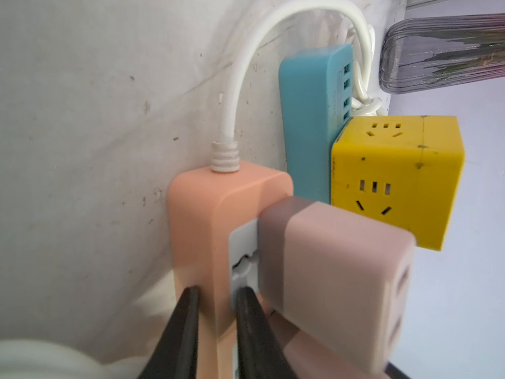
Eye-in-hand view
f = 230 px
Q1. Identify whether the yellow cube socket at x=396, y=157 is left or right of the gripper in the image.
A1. right

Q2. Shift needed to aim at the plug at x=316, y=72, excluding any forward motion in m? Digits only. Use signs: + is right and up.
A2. 0.057, 0.073

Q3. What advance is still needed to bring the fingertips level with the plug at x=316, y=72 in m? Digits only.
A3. 0.084

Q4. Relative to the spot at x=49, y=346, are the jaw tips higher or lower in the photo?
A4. higher

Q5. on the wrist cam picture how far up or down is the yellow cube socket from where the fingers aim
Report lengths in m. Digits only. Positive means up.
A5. 0.034

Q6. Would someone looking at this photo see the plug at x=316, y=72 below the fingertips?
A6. no

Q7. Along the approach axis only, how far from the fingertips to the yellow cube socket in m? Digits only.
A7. 0.057

